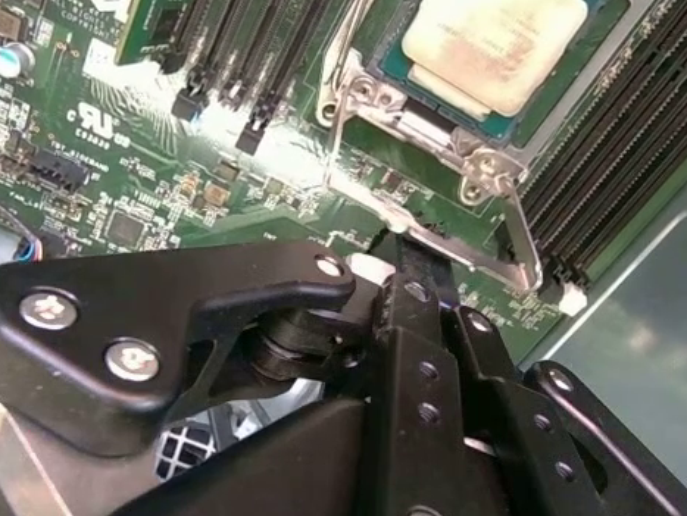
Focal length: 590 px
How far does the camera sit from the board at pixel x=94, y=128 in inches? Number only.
7.7
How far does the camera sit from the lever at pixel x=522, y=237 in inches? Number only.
7.6
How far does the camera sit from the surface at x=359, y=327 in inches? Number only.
4.5
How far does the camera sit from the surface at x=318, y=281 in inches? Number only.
4.3
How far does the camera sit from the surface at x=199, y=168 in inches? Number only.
7.9
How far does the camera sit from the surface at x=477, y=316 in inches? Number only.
5.2
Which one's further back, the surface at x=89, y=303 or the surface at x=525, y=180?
surface at x=525, y=180
